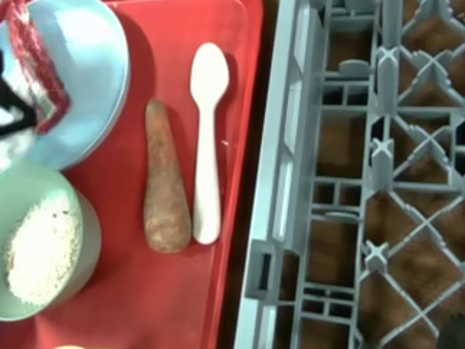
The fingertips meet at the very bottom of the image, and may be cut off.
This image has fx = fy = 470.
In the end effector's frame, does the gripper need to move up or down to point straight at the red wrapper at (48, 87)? down
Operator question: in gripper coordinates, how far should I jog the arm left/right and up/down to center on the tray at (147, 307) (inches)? left: 2.0 / down: 6.9
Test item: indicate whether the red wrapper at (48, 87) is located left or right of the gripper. left
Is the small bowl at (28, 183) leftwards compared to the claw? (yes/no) Yes.
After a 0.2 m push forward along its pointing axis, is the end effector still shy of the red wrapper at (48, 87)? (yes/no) Yes.
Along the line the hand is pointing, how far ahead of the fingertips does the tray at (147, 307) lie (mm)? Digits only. 204
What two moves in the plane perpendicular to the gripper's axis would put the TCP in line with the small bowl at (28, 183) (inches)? left: 6.2 / down: 4.1
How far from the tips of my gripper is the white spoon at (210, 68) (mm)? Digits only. 305
